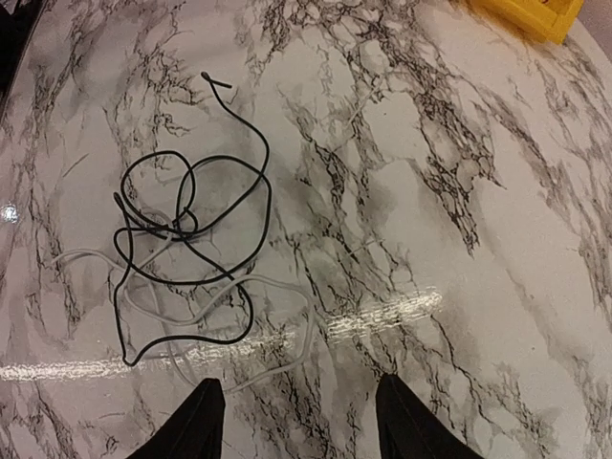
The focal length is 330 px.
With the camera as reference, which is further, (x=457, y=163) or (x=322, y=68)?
(x=322, y=68)

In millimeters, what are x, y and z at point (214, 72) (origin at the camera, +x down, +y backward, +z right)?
(-121, -233, -65)

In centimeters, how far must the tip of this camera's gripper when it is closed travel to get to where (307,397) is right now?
8.6

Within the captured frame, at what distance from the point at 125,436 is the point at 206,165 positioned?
0.613 feet

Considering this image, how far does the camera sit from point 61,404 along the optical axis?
166 millimetres

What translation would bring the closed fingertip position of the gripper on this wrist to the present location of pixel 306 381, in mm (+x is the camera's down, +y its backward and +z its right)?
(34, -77, 4)

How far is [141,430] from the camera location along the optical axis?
16.2 cm

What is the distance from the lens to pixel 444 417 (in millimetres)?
159

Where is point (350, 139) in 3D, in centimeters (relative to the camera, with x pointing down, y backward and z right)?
(-5.8, -21.1, 3.5)

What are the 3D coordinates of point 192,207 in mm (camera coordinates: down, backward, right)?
(-13, -202, -67)

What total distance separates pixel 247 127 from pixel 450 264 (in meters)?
0.16

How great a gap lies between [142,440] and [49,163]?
0.23m

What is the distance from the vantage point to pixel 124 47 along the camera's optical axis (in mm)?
252

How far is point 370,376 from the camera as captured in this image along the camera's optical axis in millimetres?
169

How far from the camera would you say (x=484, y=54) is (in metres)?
0.23

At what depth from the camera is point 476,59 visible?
0.23 meters

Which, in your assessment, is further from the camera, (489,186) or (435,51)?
(435,51)

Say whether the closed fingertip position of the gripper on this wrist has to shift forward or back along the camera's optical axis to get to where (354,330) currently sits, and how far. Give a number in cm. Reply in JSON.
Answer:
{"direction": "forward", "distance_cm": 8.4}

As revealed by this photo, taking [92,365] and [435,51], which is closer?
[92,365]

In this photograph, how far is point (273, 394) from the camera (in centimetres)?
16.9

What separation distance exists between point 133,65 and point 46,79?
0.391 feet

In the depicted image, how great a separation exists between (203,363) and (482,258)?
181 millimetres

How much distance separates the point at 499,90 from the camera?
0.726 feet

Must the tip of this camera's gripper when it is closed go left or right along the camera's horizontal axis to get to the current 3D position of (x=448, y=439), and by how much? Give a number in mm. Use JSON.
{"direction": "right", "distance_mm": 32}

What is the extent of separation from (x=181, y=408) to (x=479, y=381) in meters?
0.17
